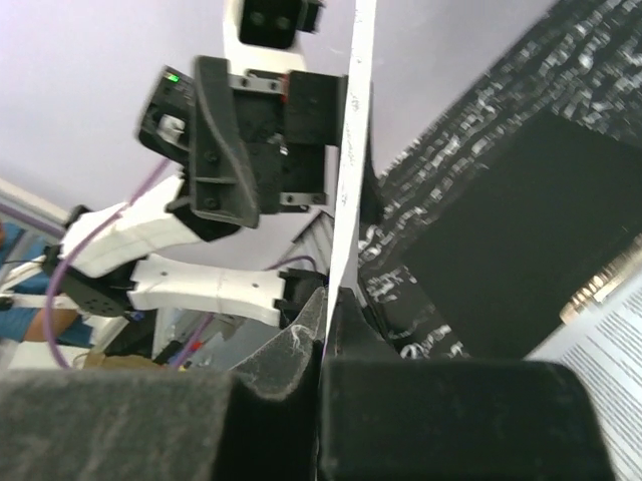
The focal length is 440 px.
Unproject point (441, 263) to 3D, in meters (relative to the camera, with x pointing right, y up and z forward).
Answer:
(0.173, -0.032, 0.610)

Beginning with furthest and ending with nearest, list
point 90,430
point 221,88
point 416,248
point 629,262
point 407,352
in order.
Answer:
point 416,248 > point 407,352 > point 629,262 > point 221,88 > point 90,430

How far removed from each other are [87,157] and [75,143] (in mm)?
28

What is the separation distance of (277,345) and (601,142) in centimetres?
57.2

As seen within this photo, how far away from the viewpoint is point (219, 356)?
0.955 m

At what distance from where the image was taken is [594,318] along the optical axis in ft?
1.364

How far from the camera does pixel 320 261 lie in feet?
2.788

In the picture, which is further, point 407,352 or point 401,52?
point 401,52

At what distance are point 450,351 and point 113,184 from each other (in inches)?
25.03

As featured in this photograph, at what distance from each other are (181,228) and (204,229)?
0.078ft

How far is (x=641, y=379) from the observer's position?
360 mm

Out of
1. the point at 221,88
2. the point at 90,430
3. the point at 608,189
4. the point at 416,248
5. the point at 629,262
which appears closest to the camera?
the point at 90,430

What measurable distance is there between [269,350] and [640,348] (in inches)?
16.52

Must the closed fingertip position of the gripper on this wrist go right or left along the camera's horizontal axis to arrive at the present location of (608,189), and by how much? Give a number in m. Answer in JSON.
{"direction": "right", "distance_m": 0.327}

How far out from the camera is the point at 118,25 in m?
0.670

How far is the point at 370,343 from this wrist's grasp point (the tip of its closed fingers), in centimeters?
5.8

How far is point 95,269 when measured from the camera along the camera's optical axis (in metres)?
0.530

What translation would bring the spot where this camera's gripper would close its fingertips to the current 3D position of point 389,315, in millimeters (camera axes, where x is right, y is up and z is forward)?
(98, -91, 488)

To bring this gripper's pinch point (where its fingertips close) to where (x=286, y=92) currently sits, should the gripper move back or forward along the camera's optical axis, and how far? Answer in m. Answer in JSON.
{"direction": "forward", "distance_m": 0.155}

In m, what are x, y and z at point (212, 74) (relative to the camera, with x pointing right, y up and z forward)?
(-0.066, 0.102, 0.272)

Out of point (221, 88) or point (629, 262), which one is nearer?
point (221, 88)

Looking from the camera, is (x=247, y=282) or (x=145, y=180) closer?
(x=247, y=282)

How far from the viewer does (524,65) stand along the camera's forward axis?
69.8cm

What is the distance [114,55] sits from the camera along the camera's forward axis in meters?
0.690

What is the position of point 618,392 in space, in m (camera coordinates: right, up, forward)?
(0.268, -0.137, 0.368)

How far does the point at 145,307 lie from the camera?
588mm

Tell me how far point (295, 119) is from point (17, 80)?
59.3 centimetres
